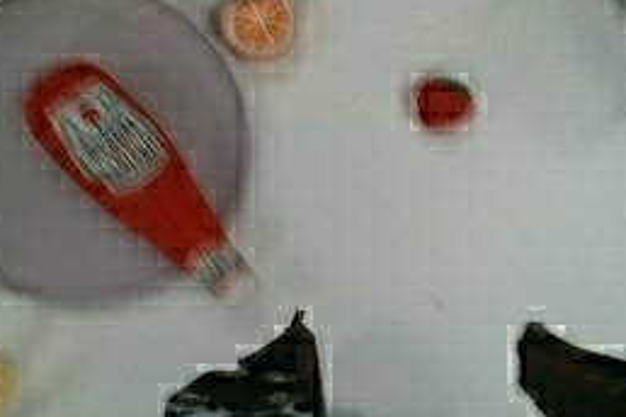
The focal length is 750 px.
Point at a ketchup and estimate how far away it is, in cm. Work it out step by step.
Location: (95, 129)
Edges: (43, 78), (240, 275)
Apparent size = √((240 − 43)² + (275 − 78)²) = 279 px
True size ≈ 20.4 cm
Depth = focal length × true size ÷ apparent size = 750 × 20.4 ÷ 279 = 54.8 cm
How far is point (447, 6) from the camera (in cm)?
58.0
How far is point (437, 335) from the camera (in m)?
0.575
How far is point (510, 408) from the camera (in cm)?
57.6
